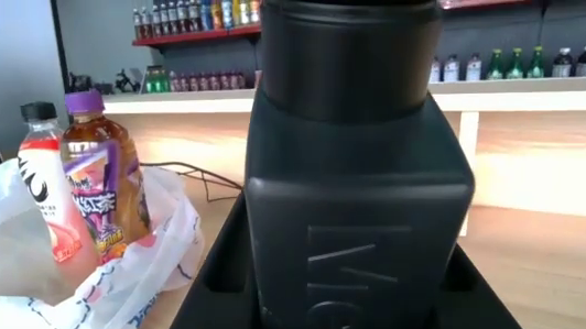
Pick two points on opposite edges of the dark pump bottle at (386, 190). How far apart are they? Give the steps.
Physical size ≈ 3.4 cm
Edges: (245, 190), (473, 190)
Apparent size = 473 - 245 = 228 px
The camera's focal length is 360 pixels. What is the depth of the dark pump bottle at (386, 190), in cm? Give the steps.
Distance = focal length × physical size / apparent size = 360 × 3.4 / 228 = 5.4 cm
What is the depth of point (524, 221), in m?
0.48
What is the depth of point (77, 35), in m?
2.70
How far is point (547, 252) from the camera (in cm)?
41.2
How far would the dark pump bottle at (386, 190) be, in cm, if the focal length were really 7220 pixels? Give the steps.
Distance = focal length × physical size / apparent size = 7220 × 3.4 / 228 = 107.7 cm
